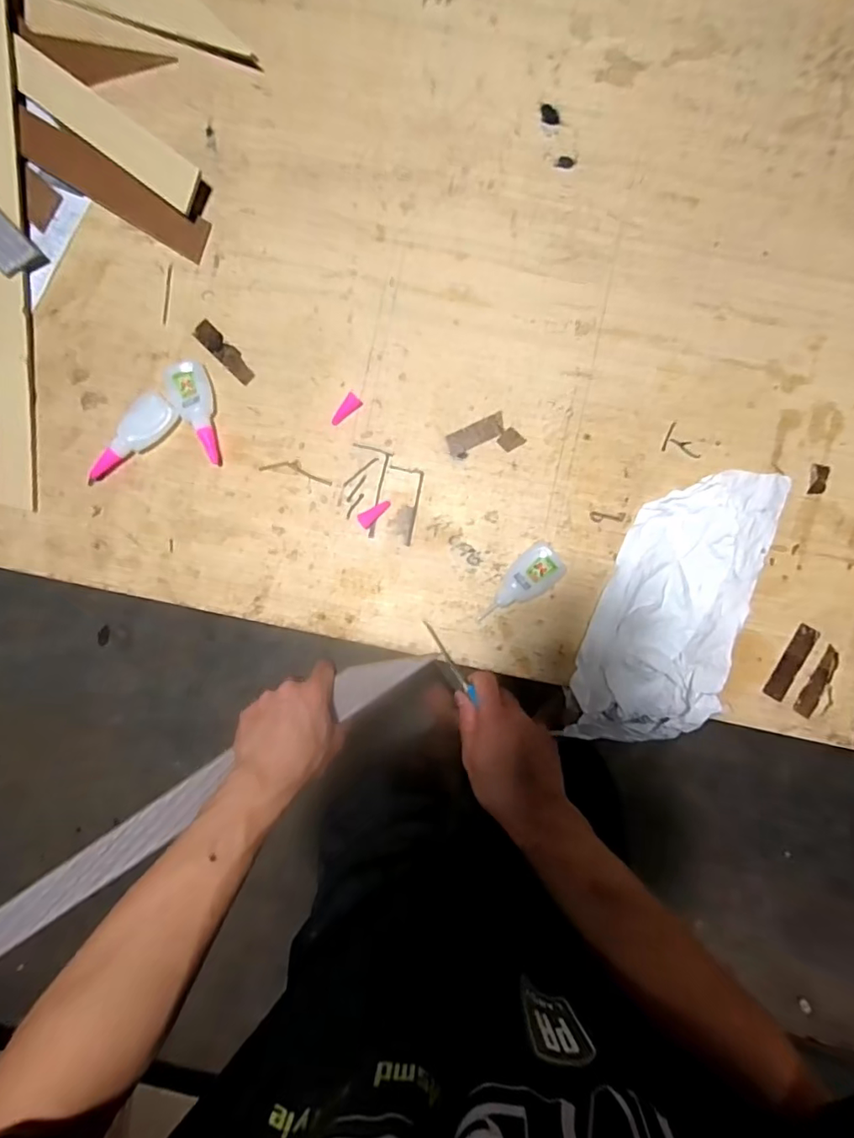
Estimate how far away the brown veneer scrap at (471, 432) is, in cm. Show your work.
Opposite edges: (448, 450), (503, 423)
Real span: about 6.0 cm
Apparent span = sqrt((503 - 448)^2 + (450 - 423)^2) = 61 px
Focal length: about 540 px
Distance from the camera = focal length * real span / apparent span = 540 * 6.0 / 61 = 53.1 cm
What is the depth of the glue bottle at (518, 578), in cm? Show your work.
Opposite edges: (479, 620), (558, 555)
Real span: about 9.8 cm
Apparent span = sqrt((558 - 479)^2 + (620 - 555)^2) = 102 px
Distance from the camera = focal length * real span / apparent span = 540 * 9.8 / 102 = 51.9 cm
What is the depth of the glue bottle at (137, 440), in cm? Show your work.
Opposite edges: (169, 402), (88, 483)
Real span: about 11.3 cm
Apparent span = sqrt((169 - 88)^2 + (483 - 402)^2) = 115 px
Distance from the camera = focal length * real span / apparent span = 540 * 11.3 / 115 = 53.1 cm
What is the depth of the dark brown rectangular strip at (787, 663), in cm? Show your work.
Opposite edges: (811, 627), (770, 698)
Real span: about 7.8 cm
Apparent span = sqrt((811 - 770)^2 + (698 - 627)^2) = 82 px
Distance from the camera = focal length * real span / apparent span = 540 * 7.8 / 82 = 51.4 cm
